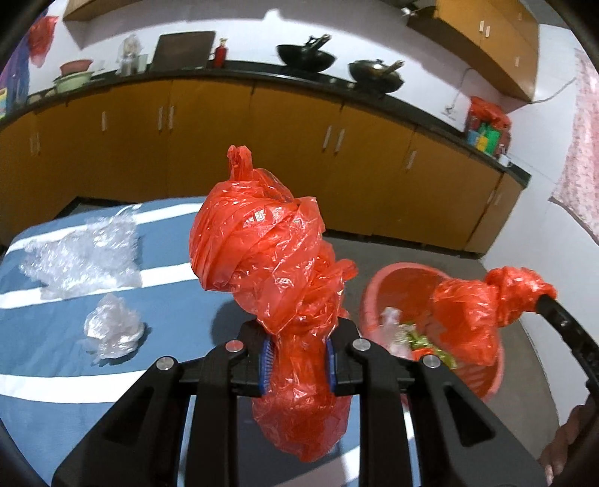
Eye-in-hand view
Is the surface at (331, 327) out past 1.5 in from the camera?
yes
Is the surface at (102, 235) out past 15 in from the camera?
no
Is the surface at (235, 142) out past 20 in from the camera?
yes
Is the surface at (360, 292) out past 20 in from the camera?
yes
